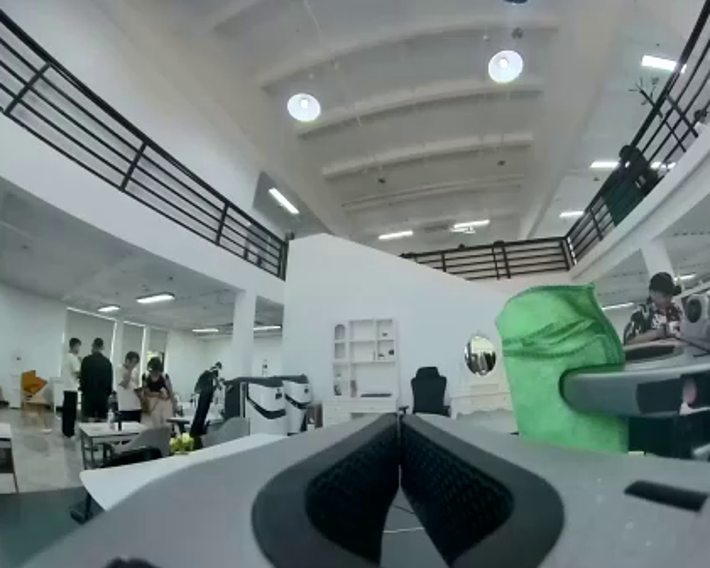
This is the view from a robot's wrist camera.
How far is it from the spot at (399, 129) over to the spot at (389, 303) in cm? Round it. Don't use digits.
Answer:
four hundred twelve centimetres
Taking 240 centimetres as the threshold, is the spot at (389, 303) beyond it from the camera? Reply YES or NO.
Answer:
YES
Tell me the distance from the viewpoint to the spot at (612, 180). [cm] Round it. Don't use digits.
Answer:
two hundred seventy-four centimetres
